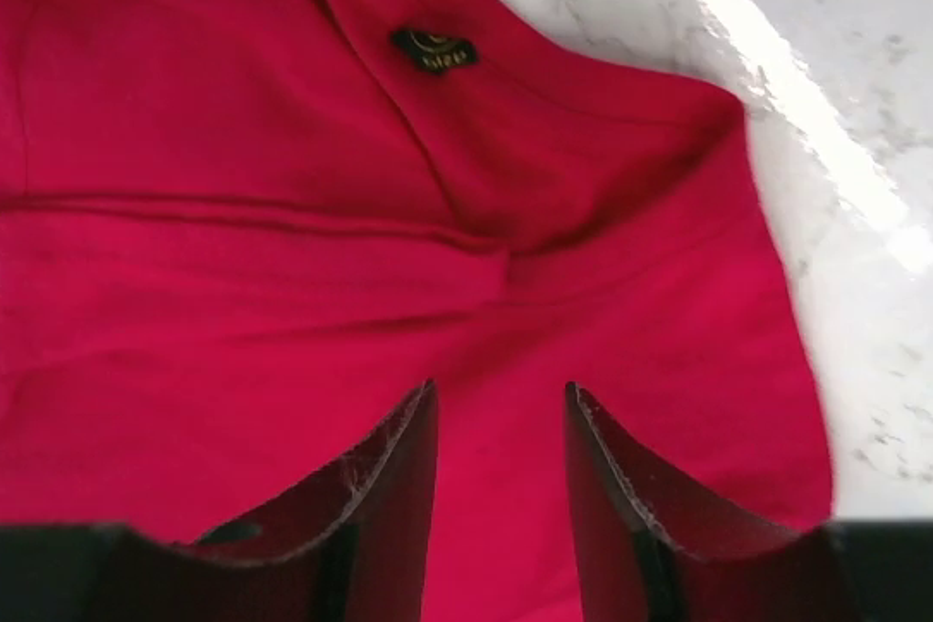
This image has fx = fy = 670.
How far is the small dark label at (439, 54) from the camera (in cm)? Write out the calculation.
Real size ≈ 2.1 cm
Opposite edges: (395, 46), (476, 61)
Apparent size = sqrt((476 - 395)^2 + (61 - 46)^2) = 82 px
Distance = focal length * real size / apparent size = 670 * 2.1 / 82 = 17.2 cm
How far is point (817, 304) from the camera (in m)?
0.194
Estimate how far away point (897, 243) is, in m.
0.182
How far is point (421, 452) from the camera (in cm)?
11.9
